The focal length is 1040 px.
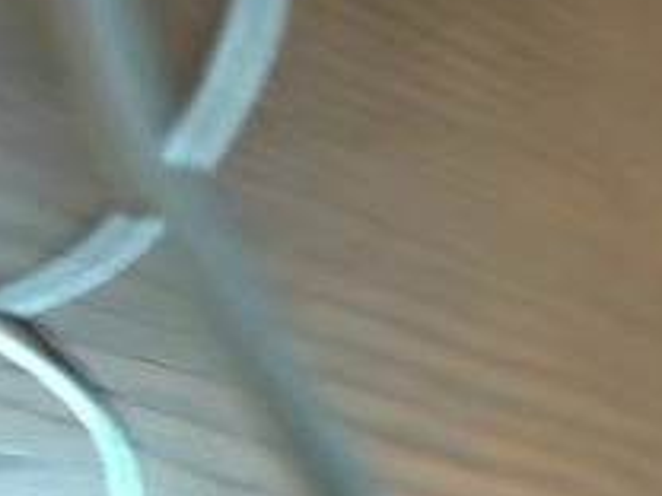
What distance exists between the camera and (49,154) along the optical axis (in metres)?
0.192

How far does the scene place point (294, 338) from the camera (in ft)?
0.689

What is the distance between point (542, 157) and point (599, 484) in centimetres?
8.1

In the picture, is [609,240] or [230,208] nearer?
[230,208]

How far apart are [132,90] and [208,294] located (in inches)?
1.52

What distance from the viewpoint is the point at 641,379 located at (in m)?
0.232

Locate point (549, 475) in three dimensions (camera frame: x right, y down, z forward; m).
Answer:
(0.049, 0.052, 0.232)

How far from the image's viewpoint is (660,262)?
8.88 inches

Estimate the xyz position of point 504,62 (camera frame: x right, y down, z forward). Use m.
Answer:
(0.034, -0.037, 0.205)

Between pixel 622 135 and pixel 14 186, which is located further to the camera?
pixel 622 135

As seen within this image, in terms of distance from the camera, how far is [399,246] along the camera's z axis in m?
0.210

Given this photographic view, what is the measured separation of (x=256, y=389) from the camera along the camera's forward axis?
0.211 m

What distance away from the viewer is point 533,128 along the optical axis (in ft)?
0.690

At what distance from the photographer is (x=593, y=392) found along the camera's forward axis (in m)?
0.230

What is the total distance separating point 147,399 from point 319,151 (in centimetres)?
5.6

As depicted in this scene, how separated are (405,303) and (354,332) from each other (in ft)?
0.038

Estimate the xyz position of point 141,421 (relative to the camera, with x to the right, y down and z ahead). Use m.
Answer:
(-0.034, 0.033, 0.207)

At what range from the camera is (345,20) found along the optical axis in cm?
19.7

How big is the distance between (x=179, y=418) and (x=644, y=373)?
10.2 cm

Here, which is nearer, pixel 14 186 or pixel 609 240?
pixel 14 186
